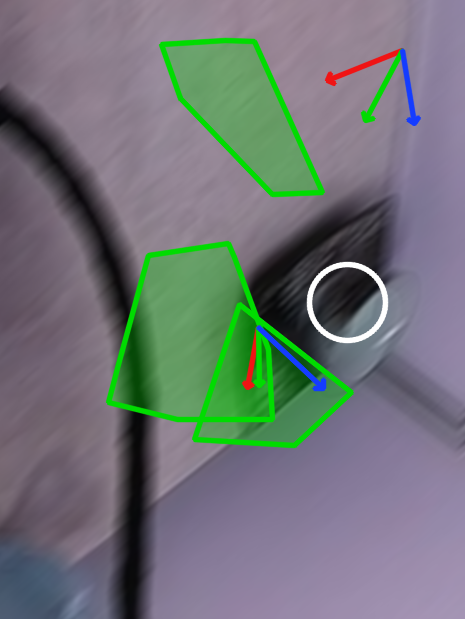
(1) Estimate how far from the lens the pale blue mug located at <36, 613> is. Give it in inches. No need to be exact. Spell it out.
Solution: twenty inches
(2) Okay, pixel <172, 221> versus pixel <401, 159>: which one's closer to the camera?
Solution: pixel <172, 221>
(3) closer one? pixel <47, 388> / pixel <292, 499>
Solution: pixel <47, 388>
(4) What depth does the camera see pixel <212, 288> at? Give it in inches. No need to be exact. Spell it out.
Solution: twenty-four inches
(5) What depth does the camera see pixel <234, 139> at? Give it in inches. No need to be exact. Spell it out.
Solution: twenty-one inches
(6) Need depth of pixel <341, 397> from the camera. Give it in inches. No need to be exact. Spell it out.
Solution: thirty-seven inches
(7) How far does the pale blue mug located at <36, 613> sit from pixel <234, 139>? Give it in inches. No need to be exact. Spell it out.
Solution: fourteen inches
